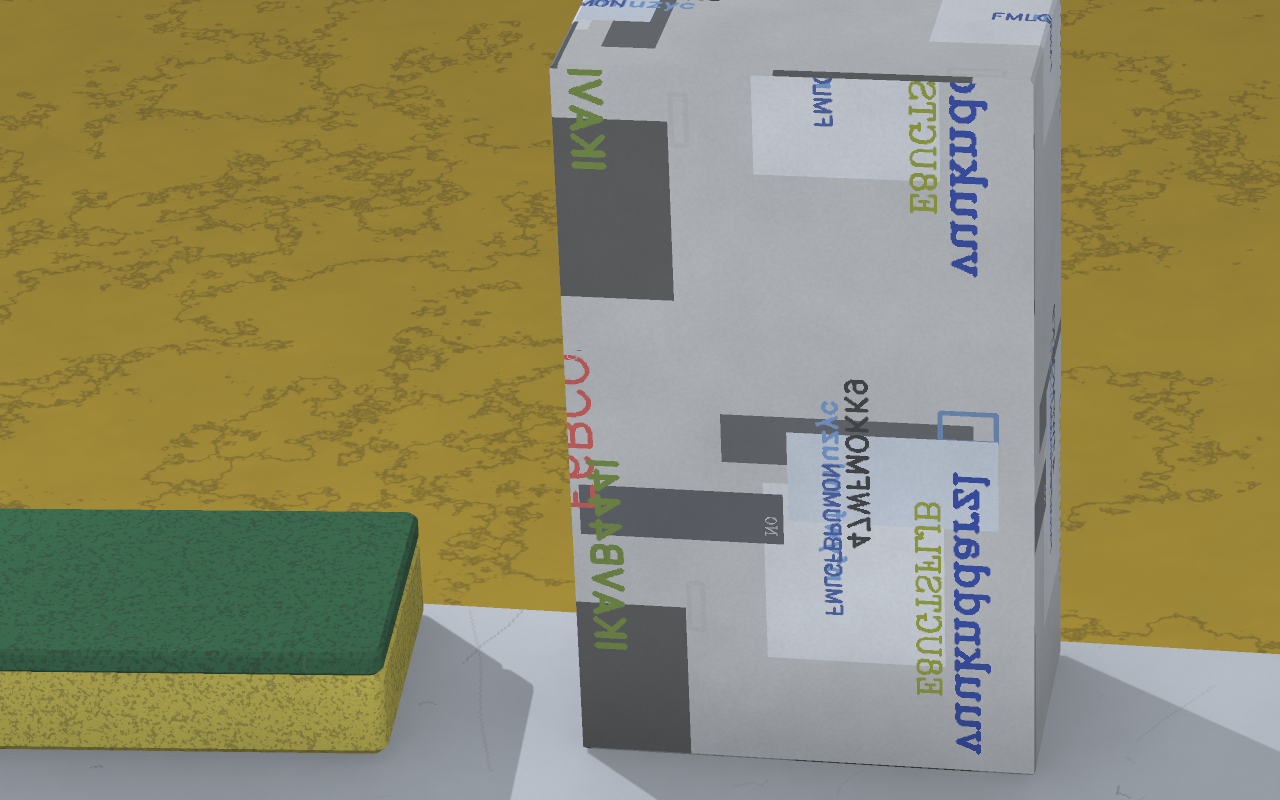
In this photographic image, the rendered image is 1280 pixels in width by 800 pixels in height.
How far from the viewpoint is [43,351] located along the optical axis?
298.7 cm

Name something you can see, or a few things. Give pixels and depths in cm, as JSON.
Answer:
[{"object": "box", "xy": [814, 375], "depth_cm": 107.2}]

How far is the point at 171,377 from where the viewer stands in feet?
9.672

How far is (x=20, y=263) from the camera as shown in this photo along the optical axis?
3.102m

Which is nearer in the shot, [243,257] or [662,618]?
[662,618]

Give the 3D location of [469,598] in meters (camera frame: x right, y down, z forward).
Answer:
(-0.094, 0.109, 2.689)

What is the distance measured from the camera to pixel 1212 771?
1108 millimetres

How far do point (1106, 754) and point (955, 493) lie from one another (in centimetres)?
8.0

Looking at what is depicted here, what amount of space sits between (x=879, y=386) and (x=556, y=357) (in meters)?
1.885

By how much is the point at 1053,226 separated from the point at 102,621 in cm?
23.8

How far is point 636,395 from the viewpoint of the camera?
108.3cm

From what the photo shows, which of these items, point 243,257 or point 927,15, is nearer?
point 927,15

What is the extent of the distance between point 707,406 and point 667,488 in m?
0.023

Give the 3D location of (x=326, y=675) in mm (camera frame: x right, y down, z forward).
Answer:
(-72, 63, 1120)

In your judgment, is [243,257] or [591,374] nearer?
[591,374]

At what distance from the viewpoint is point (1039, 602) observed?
1100 mm

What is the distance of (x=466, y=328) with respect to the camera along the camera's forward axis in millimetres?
2993

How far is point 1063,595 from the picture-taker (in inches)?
105.01
